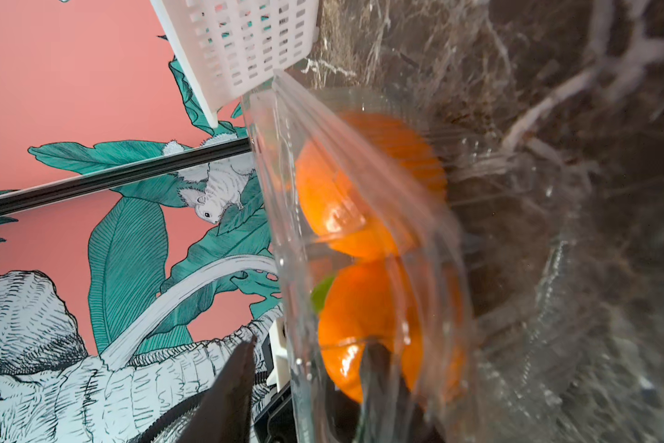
### Would the centre of the photo get closer to the green leaf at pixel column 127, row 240 if the green leaf were nudged slightly leftward?
1: no 2: yes
1

### Swinging the camera to the right, is the green leaf lost from view earlier or later than the middle of the current shot?
1: later 2: earlier
2

